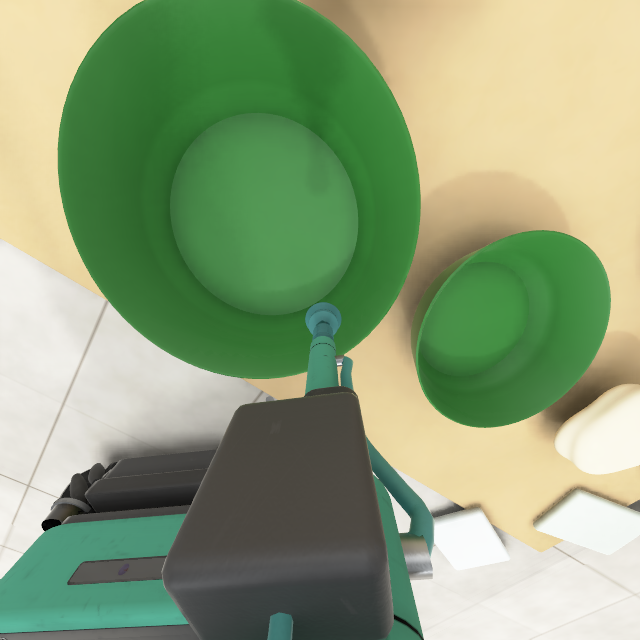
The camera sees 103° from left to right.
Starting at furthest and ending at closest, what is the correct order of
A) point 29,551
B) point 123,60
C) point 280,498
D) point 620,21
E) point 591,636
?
point 591,636
point 29,551
point 620,21
point 123,60
point 280,498

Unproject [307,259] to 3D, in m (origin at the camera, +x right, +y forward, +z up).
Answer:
(-0.018, 0.371, 0.088)

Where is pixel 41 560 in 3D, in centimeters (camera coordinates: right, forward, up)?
(-38.2, 34.9, -33.0)

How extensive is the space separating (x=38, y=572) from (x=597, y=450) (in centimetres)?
81.8

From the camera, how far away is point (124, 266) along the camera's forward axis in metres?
0.308

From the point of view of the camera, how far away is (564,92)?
0.984ft

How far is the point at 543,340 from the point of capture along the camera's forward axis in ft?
1.264

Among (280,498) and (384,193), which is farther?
(384,193)

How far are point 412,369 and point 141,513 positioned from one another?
487 mm

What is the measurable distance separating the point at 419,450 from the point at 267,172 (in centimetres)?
55.9

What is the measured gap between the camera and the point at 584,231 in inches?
13.99

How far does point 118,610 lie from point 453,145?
681 millimetres

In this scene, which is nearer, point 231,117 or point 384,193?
point 384,193

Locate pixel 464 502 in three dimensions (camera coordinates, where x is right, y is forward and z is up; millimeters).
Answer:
(322, 567, -407)

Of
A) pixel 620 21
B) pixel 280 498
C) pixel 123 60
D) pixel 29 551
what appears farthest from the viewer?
pixel 29 551

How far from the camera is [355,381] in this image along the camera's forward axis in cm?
45.5

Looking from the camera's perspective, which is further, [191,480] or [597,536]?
[597,536]

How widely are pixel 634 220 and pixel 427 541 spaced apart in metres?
0.530

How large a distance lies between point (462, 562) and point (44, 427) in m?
1.010

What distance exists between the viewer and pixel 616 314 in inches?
15.70

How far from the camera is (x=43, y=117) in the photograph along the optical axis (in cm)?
32.0

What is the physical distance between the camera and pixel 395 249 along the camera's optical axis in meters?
0.287

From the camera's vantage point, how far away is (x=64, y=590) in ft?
1.025
